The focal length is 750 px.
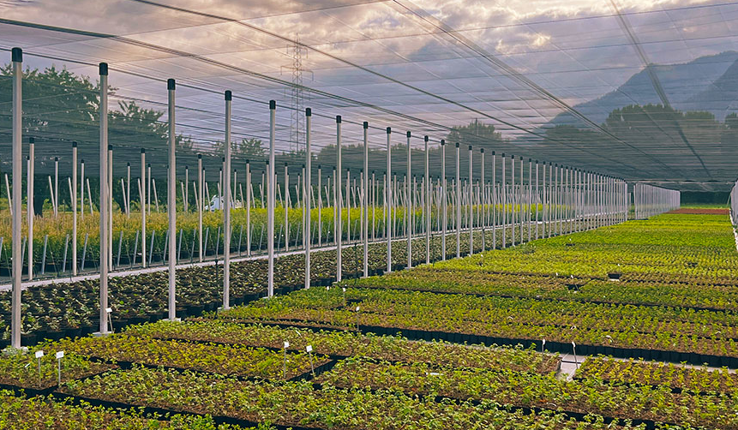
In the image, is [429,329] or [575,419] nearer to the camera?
[575,419]

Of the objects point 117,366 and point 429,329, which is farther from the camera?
point 429,329

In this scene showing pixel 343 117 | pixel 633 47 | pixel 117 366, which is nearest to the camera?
pixel 117 366

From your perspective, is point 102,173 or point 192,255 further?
point 192,255

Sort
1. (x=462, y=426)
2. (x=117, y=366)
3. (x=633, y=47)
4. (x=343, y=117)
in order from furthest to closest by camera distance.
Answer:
(x=343, y=117) > (x=633, y=47) > (x=117, y=366) > (x=462, y=426)

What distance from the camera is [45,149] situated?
21410 millimetres

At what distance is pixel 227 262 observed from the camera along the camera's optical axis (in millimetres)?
13007

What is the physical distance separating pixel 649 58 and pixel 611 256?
1375cm

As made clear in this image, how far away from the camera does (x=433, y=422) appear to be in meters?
6.48

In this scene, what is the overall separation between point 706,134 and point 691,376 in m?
15.7

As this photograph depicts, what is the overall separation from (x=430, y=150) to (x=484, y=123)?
8.48 m

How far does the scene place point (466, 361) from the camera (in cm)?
912

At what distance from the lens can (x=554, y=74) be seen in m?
12.7

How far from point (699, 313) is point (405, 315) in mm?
5023

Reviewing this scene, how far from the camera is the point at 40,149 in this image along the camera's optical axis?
21348 mm

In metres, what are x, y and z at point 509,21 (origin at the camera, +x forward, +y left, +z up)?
(9.46, -1.80, 2.47)

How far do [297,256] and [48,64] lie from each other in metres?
12.5

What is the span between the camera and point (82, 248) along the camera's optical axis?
21.6 m

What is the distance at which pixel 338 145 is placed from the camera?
16.0 metres

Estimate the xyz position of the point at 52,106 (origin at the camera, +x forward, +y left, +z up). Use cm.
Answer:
(1479, 629, 216)

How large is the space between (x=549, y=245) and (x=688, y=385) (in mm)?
22197

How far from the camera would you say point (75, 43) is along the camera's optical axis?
392 inches

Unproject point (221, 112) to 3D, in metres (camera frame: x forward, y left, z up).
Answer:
(16.86, 3.34, 2.32)
